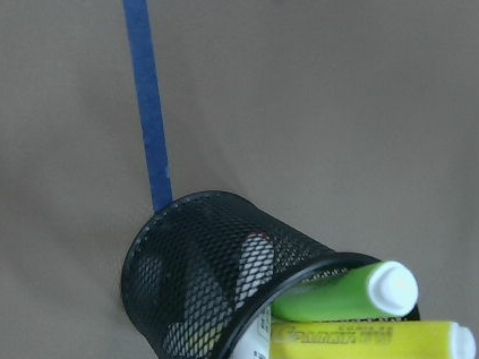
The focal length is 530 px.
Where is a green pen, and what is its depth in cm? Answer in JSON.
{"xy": [375, 291], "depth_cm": 14.9}
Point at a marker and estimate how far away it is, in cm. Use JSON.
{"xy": [416, 344], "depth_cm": 17.6}
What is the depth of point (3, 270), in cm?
21.6
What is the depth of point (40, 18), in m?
0.20
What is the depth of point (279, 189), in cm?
26.7
